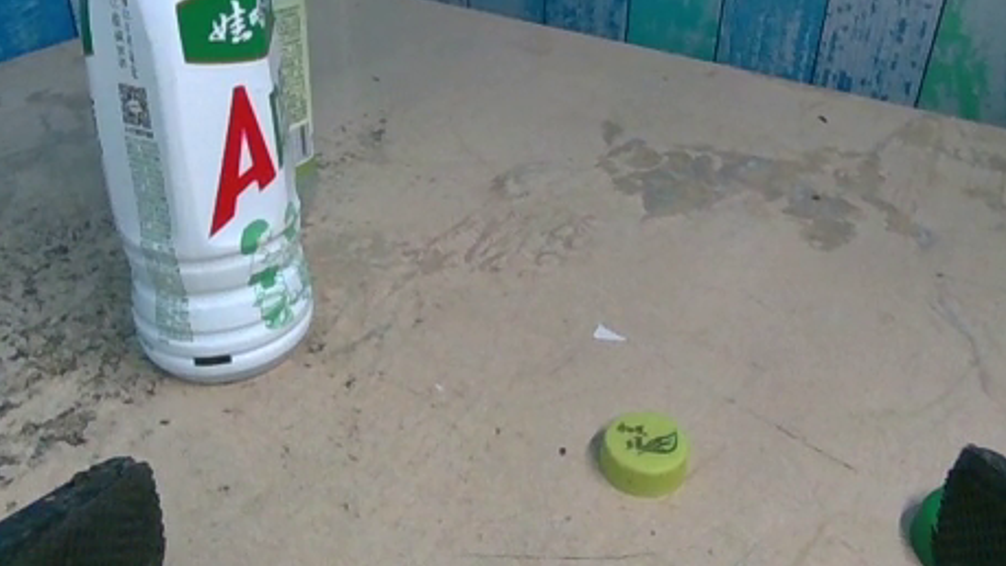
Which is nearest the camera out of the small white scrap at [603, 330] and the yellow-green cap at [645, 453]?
The yellow-green cap

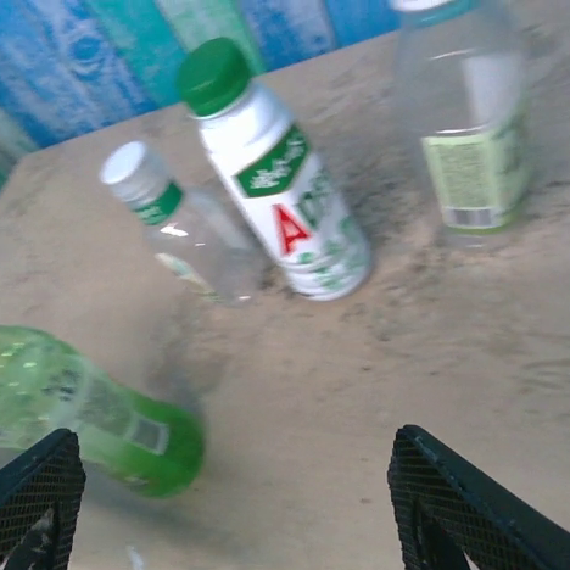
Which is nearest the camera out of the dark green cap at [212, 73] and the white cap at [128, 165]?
The dark green cap

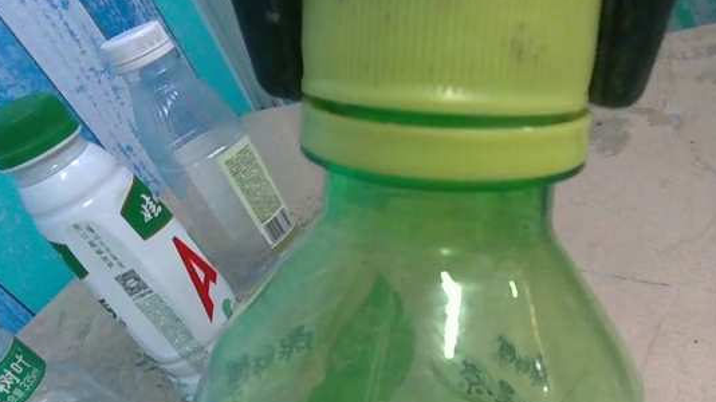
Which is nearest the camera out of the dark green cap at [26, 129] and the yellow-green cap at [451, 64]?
The yellow-green cap

